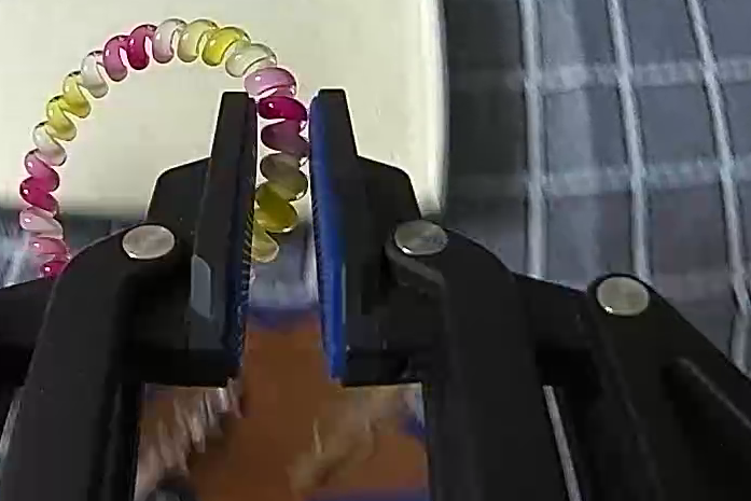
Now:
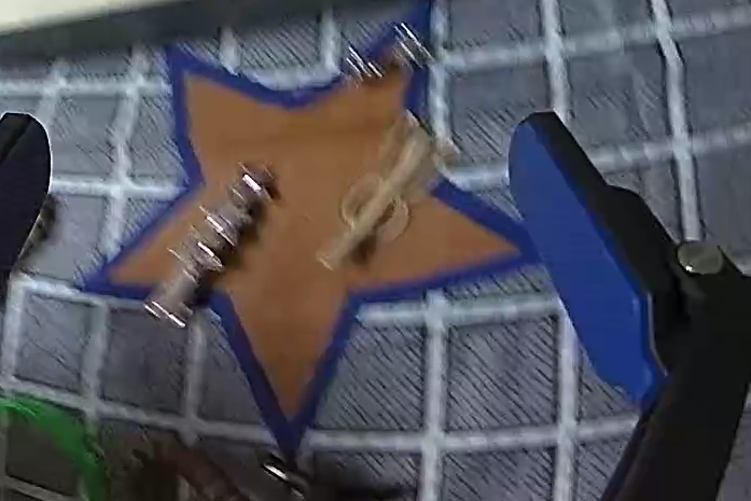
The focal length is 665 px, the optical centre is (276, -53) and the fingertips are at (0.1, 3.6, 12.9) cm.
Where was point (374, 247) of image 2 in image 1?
[338, 470]
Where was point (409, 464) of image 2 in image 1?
out of view
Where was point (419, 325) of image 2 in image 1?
out of view
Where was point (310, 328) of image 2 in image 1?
out of view
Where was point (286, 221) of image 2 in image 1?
[253, 435]
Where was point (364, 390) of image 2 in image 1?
out of view
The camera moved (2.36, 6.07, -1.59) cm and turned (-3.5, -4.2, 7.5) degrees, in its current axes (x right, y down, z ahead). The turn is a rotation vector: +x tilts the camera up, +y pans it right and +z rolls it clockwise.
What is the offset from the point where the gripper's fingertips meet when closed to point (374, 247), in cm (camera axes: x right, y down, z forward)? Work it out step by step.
Match in image 1: (338, 470)
Lens distortion: too large to triangulate
Depth ≈ 19.1 cm
Right of the camera ≈ 3.1 cm
Down from the camera ≈ 9.4 cm
Offset = (right, down, depth) - fingertips = (3.1, 9.4, 19.1) - (0.1, 3.6, 12.9) = (3.0, 5.8, 6.2) cm
If I closed now, would that point be between the fingertips? no
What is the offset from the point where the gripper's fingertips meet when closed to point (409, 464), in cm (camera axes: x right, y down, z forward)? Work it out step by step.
Match in image 1: out of view, so can't triangulate
Depth ≈ 14.8 cm
Right of the camera ≈ 3.9 cm
Down from the camera ≈ 15.2 cm
Offset = (right, down, depth) - fingertips = (3.9, 15.2, 14.8) - (0.1, 3.6, 12.9) = (3.8, 11.6, 1.9) cm
If I closed now, would that point be between the fingertips? no
